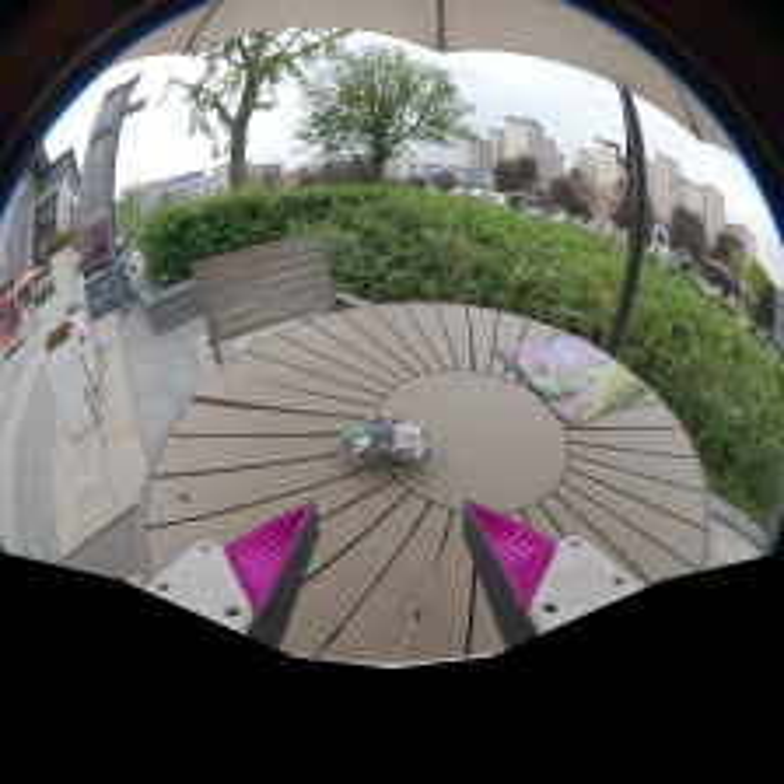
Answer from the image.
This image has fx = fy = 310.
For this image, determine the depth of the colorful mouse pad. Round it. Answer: Maybe 47 cm.
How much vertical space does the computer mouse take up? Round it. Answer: It stands 3 cm high.
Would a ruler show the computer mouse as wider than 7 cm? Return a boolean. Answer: false
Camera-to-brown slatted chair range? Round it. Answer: 93 cm from the camera.
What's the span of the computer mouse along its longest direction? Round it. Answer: 9 cm or so.
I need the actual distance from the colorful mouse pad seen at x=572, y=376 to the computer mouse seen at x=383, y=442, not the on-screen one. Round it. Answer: Around 37 cm, point to point.
